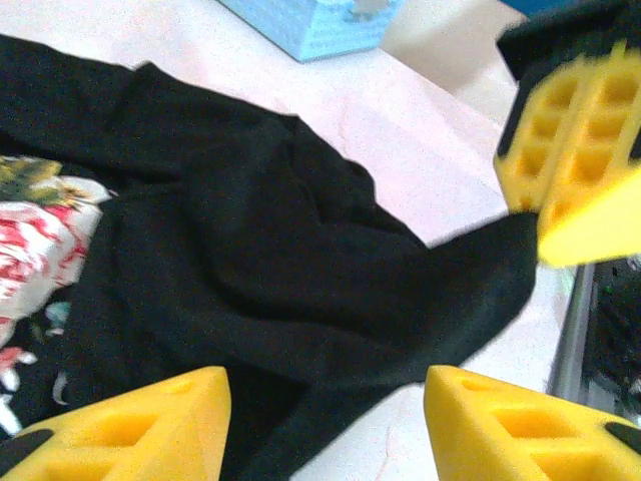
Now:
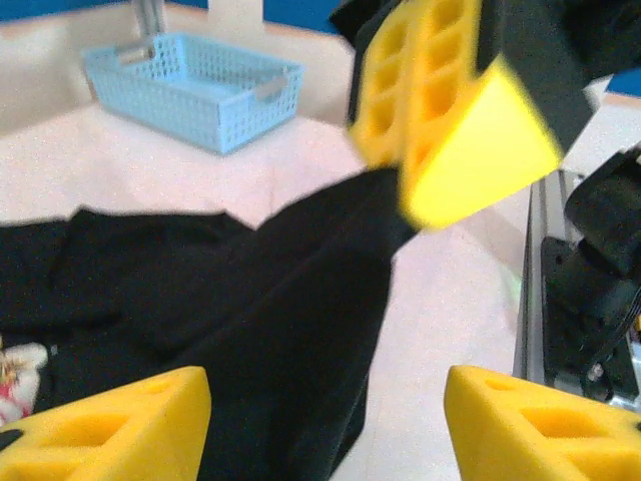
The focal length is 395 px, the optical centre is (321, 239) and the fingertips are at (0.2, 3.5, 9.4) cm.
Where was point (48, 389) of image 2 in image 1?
[109, 233]
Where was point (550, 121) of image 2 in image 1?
out of view
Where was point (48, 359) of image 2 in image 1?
[108, 198]
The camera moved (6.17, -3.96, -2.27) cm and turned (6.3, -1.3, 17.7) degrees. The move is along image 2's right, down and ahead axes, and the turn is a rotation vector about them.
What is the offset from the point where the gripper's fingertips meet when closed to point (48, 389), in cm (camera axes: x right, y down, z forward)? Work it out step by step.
In image 1: (109, 233)
Lens distortion: small
Corrected for the turn = (109, 233) rotated by (-6.3, 1.3, -17.7) degrees = (132, 339)
Disparity in x = 132 − 48 = 84 px
Pixels from centre = 132 − 321 = -189 px
Depth = (focal length × move right − pixels from centre × move ahead) ÷ disparity = (395 × 6.17 − (-189) × (-2.27)) ÷ 84 = (2437.15 − 429.03) ÷ 84 = 2008.12 ÷ 84 = 23.9 cm
Right of the camera ≈ -16.7 cm
Down from the camera ≈ 9.2 cm
From the fingertips = (right, down, depth) − fingertips = (-16.7, 9.2, 23.9) − (0.2, 3.5, 9.4) = (-16.9, 5.7, 14.5) cm
Between the fingers? no
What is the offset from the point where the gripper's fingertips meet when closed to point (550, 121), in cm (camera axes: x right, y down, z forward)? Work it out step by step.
In image 1: out of view, so can't triangulate
Depth ≈ 9.7 cm
Right of the camera = (x − centre x) × depth ÷ focal length = (550 − 321) × 9.7 ÷ 395 = 5.6 cm
Down from the camera = (y − centre y) × depth ÷ focal length = (121 − 239) × 9.7 ÷ 395 = -2.9 cm
From the fingertips = (right, down, depth) − fingertips = (5.6, -2.9, 9.7) − (0.2, 3.5, 9.4) = (5.4, -6.4, 0.3) cm
Between the fingers? no
